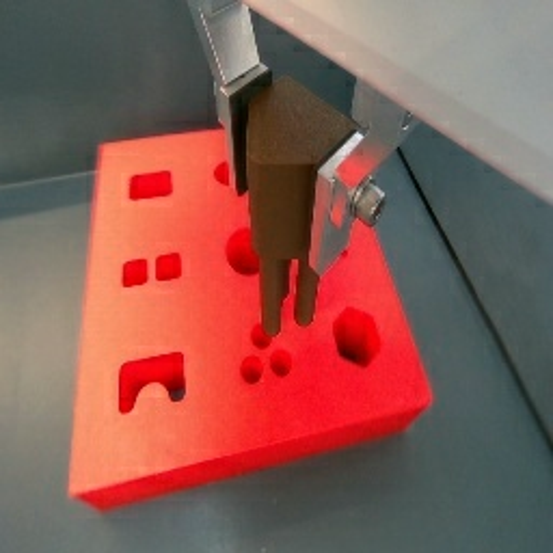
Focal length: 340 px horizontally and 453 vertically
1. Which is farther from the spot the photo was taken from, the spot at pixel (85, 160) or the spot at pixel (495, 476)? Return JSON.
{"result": "spot at pixel (85, 160)"}
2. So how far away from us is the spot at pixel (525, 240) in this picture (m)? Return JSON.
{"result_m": 0.298}
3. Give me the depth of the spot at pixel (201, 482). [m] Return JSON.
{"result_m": 0.235}
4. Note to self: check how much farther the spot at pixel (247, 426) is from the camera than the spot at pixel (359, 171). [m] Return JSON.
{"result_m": 0.098}
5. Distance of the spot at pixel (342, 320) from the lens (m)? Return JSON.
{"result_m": 0.256}
